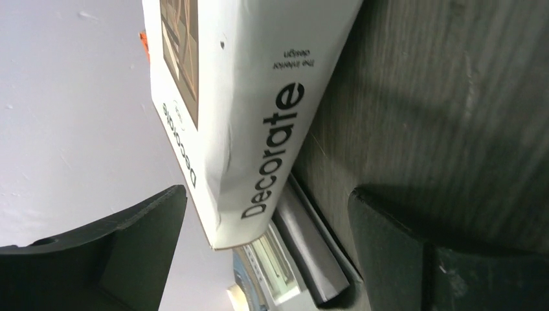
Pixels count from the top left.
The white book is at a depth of 82 mm.
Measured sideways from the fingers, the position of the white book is 5 mm left.
